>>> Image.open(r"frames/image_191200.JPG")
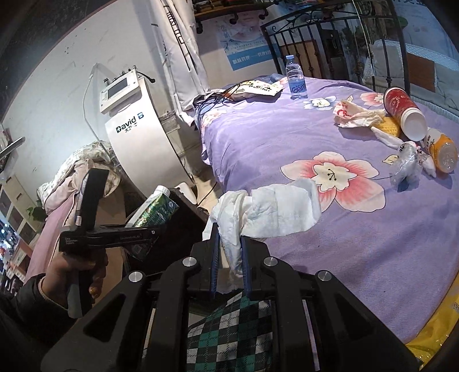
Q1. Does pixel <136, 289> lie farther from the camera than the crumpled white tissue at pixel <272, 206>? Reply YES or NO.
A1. NO.

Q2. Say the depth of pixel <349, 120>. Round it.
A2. Approximately 30 centimetres.

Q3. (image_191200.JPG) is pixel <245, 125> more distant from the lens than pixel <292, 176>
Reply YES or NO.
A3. YES.

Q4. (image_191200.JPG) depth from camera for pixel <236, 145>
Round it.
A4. Approximately 42 centimetres.

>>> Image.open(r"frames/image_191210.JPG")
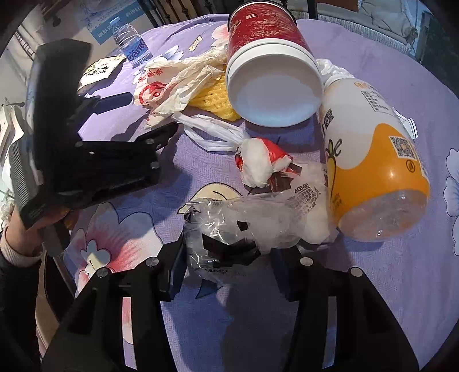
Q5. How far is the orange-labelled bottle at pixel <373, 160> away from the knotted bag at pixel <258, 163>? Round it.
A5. Approximately 7 centimetres.

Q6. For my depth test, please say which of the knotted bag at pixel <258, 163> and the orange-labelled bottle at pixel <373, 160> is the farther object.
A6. The knotted bag.

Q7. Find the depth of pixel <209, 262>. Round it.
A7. Approximately 9 centimetres.

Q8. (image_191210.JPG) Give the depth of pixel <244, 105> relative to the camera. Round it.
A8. Approximately 10 centimetres.

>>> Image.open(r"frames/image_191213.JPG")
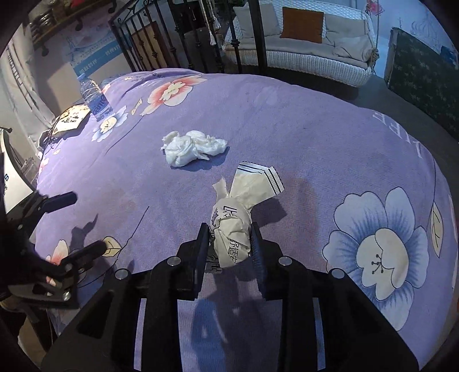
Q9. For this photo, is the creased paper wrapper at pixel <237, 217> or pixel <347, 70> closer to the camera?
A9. The creased paper wrapper at pixel <237, 217>.

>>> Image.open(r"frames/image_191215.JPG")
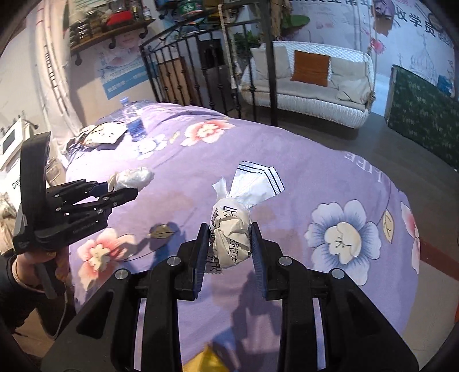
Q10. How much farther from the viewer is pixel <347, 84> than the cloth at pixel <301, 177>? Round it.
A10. Approximately 65 centimetres.

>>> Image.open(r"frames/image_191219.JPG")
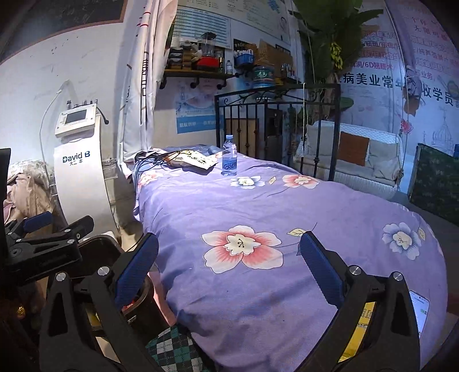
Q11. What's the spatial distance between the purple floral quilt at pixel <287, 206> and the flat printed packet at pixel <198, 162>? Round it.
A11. Approximately 49 centimetres.

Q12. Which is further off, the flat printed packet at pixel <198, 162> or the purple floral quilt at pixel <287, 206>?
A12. The flat printed packet.

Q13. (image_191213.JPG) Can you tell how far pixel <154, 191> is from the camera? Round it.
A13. Approximately 20 centimetres.

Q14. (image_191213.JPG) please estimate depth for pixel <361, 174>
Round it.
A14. Approximately 14 centimetres.

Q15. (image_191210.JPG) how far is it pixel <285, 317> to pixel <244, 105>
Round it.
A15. Approximately 14 centimetres.

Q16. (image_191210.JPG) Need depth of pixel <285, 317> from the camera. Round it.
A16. Approximately 9 centimetres.

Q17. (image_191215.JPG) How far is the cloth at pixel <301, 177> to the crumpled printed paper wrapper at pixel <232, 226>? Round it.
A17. Approximately 24 centimetres.

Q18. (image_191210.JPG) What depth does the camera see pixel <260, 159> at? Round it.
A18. Approximately 11 centimetres.

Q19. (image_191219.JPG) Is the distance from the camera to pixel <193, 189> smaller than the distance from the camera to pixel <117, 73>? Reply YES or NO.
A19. YES.

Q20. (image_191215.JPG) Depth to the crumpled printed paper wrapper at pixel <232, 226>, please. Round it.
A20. Approximately 11 centimetres.

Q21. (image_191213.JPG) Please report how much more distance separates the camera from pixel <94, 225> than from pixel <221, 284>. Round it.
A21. Approximately 6 centimetres.

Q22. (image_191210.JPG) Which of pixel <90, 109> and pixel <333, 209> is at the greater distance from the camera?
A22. Pixel <90, 109>.

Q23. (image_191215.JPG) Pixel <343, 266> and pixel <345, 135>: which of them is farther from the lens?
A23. Pixel <345, 135>.

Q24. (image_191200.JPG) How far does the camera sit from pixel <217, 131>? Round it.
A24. Approximately 53 centimetres.

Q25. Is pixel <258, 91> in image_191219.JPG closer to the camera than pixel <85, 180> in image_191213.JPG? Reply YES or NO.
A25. NO.

